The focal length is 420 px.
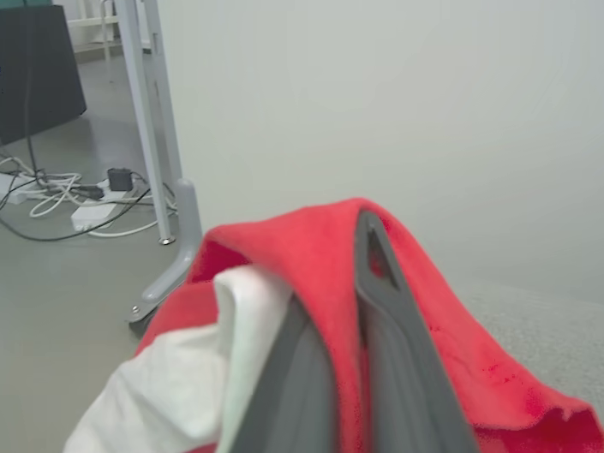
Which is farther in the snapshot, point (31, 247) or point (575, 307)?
point (31, 247)

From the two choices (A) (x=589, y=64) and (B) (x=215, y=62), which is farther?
(B) (x=215, y=62)

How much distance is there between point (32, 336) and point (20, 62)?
939 millimetres

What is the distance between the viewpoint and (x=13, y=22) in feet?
4.242

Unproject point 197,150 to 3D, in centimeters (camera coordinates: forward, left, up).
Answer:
(79.3, 18.8, 14.0)

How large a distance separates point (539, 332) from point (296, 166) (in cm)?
48.2

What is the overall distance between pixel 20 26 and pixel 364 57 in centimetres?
126.2

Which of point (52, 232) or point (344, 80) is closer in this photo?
point (344, 80)

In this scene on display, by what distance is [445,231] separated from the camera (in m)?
0.664

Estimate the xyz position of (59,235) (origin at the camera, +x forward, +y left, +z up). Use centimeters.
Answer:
(115.7, 61.0, -2.1)

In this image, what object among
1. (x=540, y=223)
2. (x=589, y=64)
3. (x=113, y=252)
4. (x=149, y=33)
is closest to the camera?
(x=589, y=64)

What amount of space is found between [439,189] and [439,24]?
0.788 feet

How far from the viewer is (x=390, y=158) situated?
2.093 ft

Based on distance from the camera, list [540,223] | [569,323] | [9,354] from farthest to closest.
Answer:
1. [9,354]
2. [540,223]
3. [569,323]

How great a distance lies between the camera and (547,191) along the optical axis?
1.850ft

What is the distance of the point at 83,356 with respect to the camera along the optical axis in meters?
0.828

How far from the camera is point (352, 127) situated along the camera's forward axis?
636 mm

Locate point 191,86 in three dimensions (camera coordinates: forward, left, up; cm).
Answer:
(72.3, 18.4, 23.5)

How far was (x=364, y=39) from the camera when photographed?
1.843ft

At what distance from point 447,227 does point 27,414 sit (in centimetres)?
73.6

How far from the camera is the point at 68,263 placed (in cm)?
107.4

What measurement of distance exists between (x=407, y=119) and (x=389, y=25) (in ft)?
0.434

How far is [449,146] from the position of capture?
59.0 centimetres
